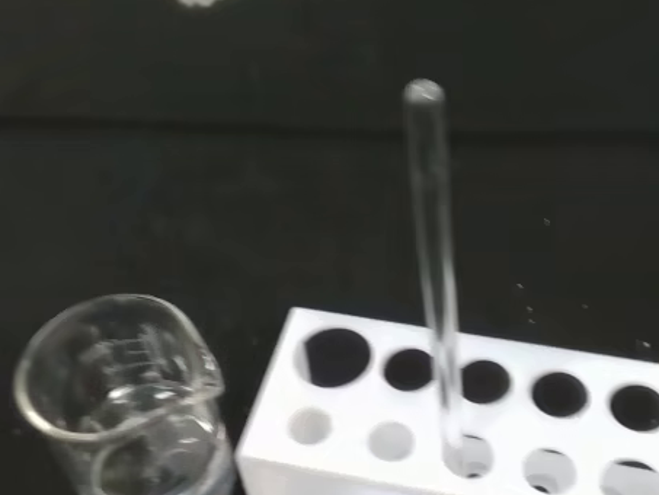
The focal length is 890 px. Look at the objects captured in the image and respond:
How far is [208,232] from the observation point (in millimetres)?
517

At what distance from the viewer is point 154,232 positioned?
1.708 ft

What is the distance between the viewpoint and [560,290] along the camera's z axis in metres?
0.467

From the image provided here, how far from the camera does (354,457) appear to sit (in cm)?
31.3

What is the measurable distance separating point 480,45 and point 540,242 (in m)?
0.186

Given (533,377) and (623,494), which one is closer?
(533,377)

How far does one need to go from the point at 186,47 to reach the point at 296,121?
0.383 feet

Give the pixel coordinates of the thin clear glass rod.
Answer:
[432,277]

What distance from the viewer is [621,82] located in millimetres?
577

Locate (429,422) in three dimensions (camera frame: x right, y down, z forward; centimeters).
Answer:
(3.6, 6.4, 32.0)

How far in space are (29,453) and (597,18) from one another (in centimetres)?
46.4

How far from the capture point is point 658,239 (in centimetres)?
48.5

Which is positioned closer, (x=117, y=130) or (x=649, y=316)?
(x=649, y=316)

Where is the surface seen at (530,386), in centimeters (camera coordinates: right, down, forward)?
(7.5, 5.2, 32.7)

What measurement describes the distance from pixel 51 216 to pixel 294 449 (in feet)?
0.922

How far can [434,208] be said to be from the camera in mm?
219

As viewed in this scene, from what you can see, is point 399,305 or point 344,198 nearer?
point 399,305

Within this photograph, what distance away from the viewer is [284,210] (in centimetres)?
52.5

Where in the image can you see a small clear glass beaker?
(128, 417)
